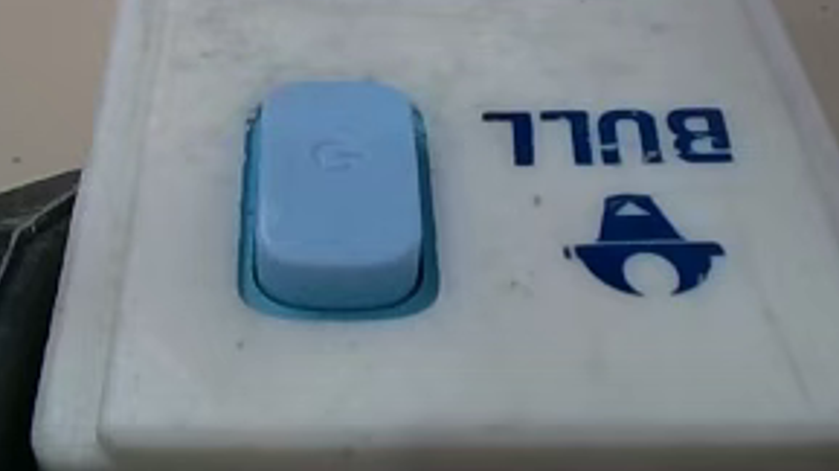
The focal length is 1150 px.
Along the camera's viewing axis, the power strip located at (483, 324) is 2.6 inches out.
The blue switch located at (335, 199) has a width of 0.4 inches.
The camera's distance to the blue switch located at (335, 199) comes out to 2.7 inches.
